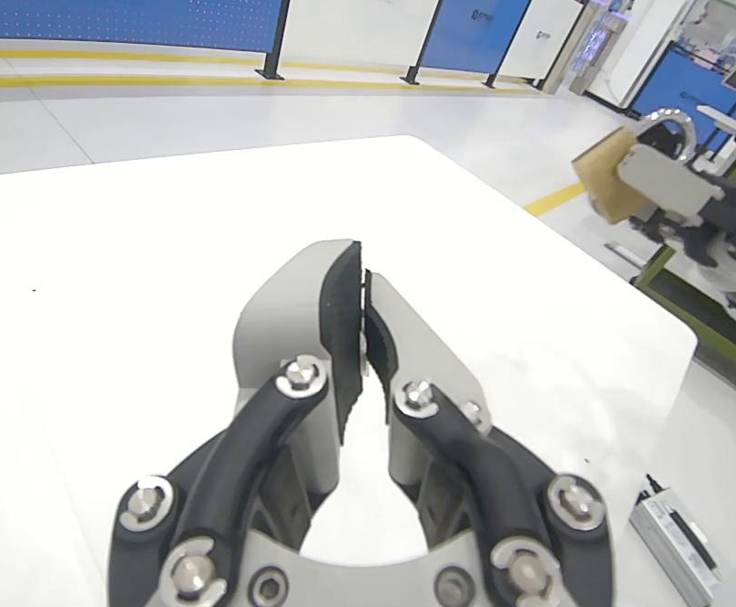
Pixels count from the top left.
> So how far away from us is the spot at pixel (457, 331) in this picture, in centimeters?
Around 45.7 cm
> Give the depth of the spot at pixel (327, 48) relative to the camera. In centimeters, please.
Around 281.8 cm
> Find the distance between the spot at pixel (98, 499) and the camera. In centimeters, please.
Around 24.9 cm
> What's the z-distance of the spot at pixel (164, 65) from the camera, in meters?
Around 2.131 m
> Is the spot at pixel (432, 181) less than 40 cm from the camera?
No
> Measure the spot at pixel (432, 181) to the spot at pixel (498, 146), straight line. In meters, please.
Around 2.610 m
